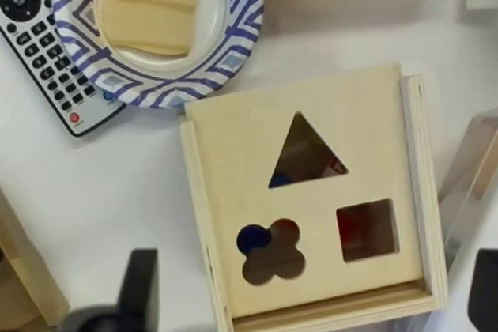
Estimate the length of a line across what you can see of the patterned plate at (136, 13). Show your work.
Physical size: about 14.6 cm
Edges: (54, 13), (262, 13)
Size in pixels = 262 - 54 = 208 px
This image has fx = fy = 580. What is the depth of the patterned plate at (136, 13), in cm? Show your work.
Depth = focal length * physical size / size in pixels = 580 * 14.6 / 208 = 40.7 cm
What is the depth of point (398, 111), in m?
0.330
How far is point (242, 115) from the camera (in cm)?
32.6
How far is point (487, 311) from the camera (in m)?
0.150
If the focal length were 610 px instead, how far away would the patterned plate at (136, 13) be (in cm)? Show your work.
Depth = focal length * physical size / size in pixels = 610 * 14.6 / 208 = 42.8 cm
